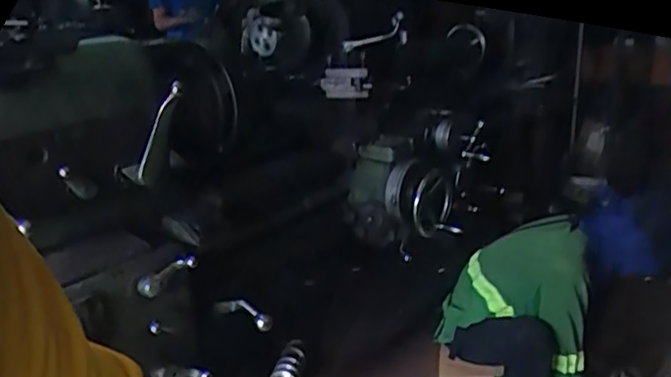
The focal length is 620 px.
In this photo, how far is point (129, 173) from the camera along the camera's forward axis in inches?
49.11

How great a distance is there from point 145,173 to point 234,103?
0.28 m

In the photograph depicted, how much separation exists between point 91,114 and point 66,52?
126 millimetres

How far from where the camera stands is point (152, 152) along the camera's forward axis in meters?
1.25

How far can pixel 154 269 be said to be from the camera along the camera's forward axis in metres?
1.24

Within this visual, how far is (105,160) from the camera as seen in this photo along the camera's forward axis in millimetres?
1195

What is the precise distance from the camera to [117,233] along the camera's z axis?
124.3cm

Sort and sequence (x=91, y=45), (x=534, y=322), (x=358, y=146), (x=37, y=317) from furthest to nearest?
1. (x=358, y=146)
2. (x=534, y=322)
3. (x=91, y=45)
4. (x=37, y=317)

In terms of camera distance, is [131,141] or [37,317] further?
[131,141]

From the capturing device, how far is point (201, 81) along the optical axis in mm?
1420

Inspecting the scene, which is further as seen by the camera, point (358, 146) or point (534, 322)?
point (358, 146)

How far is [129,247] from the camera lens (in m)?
1.24

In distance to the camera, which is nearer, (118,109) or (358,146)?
(118,109)

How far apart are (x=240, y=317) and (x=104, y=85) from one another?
0.56 m

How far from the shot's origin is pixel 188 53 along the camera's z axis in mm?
1443

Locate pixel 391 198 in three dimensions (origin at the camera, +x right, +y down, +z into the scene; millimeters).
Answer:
(156, 28, 1754)

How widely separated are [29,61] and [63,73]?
0.193 feet

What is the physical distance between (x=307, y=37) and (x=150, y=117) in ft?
5.08

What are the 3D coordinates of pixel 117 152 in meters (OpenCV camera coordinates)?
(-0.425, -0.071, 1.211)

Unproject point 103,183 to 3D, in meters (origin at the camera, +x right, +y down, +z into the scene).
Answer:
(-0.450, -0.010, 1.207)

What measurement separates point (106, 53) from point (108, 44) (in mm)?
19

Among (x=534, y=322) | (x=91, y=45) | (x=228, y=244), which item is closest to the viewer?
(x=91, y=45)

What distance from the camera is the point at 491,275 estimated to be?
1.77m
